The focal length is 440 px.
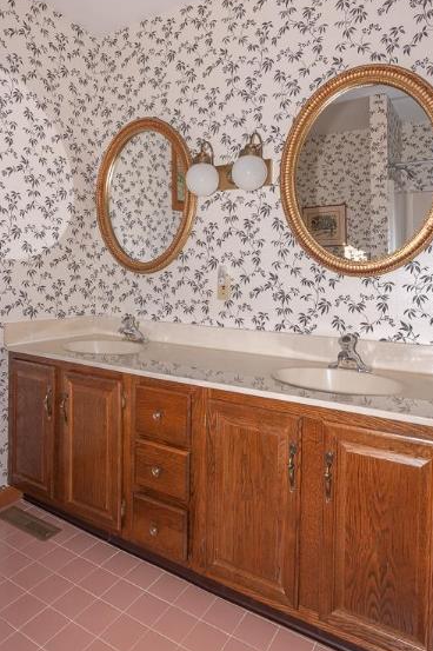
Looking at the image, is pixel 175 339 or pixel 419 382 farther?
pixel 175 339

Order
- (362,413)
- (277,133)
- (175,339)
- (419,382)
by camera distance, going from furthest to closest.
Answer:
(175,339) > (277,133) > (419,382) > (362,413)

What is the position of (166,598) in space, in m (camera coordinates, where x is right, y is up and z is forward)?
(-0.19, -1.01, 1.76)

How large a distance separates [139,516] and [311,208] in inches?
58.1

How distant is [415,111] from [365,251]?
1.86 ft

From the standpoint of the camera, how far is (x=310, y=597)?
4.97 feet

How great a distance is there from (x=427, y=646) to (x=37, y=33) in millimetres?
3022

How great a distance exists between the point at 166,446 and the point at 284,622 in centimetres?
71

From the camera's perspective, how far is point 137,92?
2422 millimetres

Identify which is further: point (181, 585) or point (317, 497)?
point (181, 585)

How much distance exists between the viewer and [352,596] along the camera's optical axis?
144 cm

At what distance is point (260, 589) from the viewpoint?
161 cm

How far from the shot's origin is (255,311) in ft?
6.92

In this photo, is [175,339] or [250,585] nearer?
[250,585]

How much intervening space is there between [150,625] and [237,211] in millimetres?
1692

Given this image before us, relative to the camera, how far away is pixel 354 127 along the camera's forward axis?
5.90ft

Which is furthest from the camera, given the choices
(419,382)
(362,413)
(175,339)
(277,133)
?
(175,339)

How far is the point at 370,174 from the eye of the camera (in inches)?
70.3

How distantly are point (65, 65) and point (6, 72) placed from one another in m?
0.43

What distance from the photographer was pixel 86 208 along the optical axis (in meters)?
2.61

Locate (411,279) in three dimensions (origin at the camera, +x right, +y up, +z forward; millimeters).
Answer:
(760, 185, 1749)

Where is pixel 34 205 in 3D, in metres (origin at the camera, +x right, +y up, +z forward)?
(-0.97, 0.65, 2.31)

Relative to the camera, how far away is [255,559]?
1.61 m
